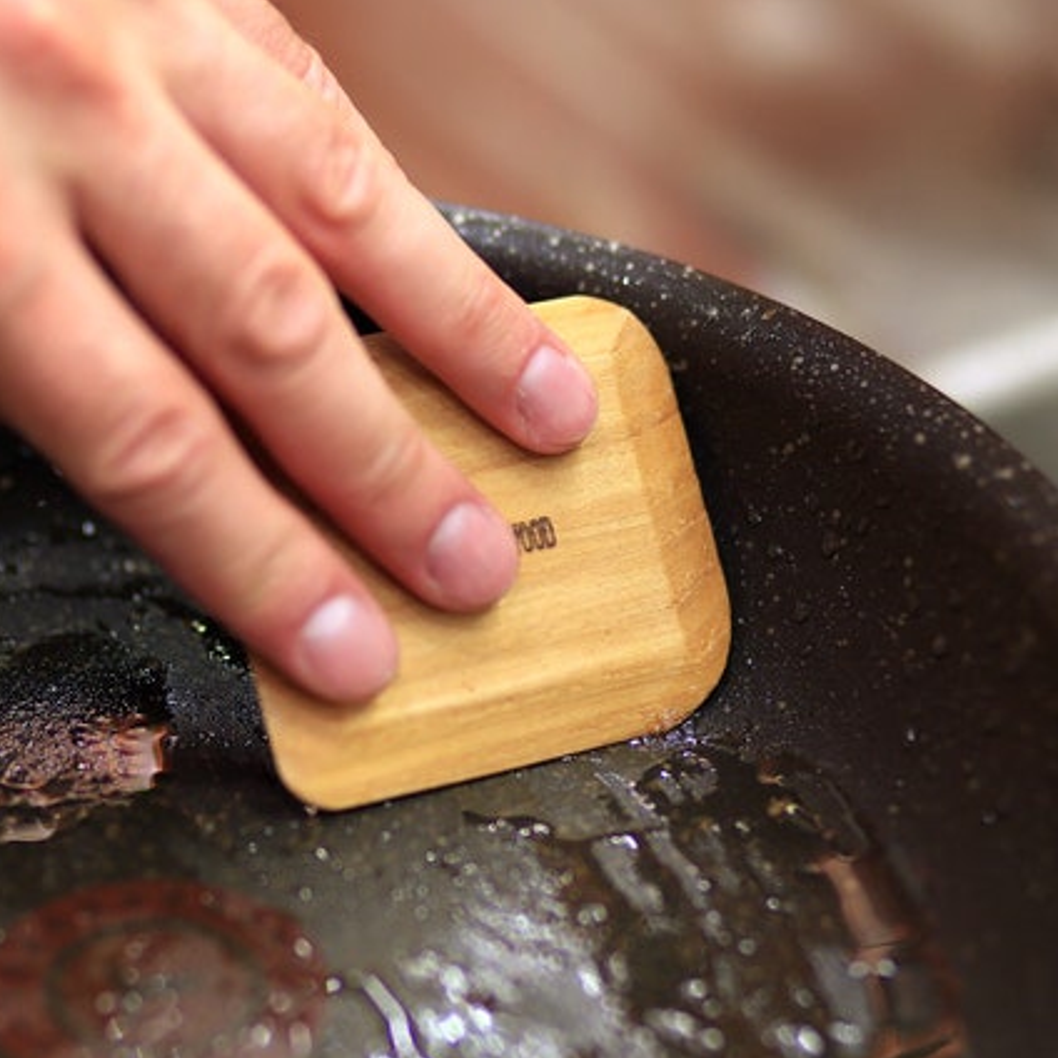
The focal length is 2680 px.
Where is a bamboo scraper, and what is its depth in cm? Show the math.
Position in the image: (565, 607)
Opposite edges: (350, 807), (674, 397)
Apparent size = sqrt((674 - 350)^2 + (807 - 397)^2) = 523 px
True size ≈ 7.3 cm
Distance from the camera = focal length * true size / apparent size = 2680 * 7.3 / 523 = 37.4 cm
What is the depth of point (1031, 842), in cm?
33.6
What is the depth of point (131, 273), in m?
0.335
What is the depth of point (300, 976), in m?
0.349
